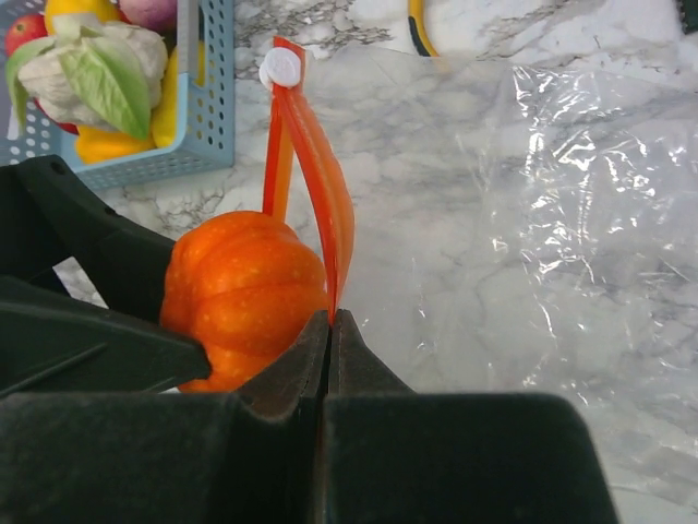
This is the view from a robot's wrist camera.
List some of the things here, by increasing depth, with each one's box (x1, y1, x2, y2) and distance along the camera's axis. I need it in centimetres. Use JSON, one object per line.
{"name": "black plastic object", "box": [0, 156, 210, 397], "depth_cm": 14.4}
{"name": "white and green cauliflower", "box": [5, 13, 168, 139], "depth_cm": 31.9}
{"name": "clear plastic bag", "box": [305, 47, 698, 524], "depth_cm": 32.2}
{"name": "yellow and black cable", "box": [408, 0, 438, 57], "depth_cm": 34.2}
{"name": "blue plastic basket", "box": [0, 0, 234, 190], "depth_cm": 38.4}
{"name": "yellow bell pepper", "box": [151, 41, 206, 147], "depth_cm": 38.8}
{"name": "yellow bell pepper", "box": [75, 126, 156, 164], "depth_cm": 41.0}
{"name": "red tomato", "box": [4, 13, 48, 57], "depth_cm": 45.3}

